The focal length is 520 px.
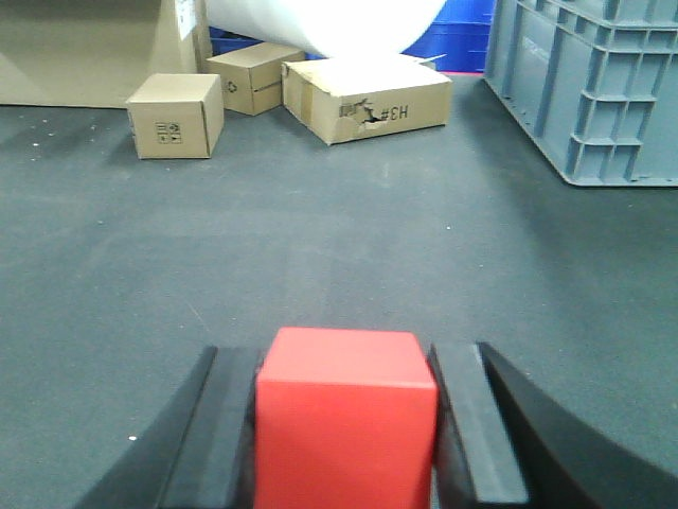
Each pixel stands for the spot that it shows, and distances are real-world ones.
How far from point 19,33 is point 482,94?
901 millimetres

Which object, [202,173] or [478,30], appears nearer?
[202,173]

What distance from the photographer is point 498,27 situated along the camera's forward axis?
110.6 cm

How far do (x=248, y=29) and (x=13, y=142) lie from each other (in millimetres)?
513

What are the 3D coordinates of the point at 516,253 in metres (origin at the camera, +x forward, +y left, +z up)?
(0.616, -0.207, -0.020)

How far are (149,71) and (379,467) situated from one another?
3.391ft

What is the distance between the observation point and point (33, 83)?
101.7 cm

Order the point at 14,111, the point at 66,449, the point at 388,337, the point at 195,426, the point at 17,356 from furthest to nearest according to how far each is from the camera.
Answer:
the point at 14,111
the point at 17,356
the point at 66,449
the point at 388,337
the point at 195,426

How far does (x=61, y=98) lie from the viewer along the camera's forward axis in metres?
1.030

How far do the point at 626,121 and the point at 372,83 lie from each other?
0.397 m

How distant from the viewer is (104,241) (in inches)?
25.51

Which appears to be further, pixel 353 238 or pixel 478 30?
pixel 478 30

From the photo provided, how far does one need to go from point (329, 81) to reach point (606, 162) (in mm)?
456

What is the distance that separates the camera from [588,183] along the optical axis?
73.7cm

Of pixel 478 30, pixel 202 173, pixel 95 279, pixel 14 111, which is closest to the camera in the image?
pixel 95 279

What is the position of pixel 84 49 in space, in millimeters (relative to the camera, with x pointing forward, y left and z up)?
(981, 473, 348)

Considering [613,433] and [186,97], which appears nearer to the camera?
[613,433]

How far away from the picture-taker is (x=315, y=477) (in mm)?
96

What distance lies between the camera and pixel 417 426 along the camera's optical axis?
3.70 inches

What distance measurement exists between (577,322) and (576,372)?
0.226ft

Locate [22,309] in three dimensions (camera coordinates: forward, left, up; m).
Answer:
(0.541, 0.324, -0.074)

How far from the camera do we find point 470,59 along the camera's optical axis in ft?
4.833

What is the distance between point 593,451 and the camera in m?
0.073
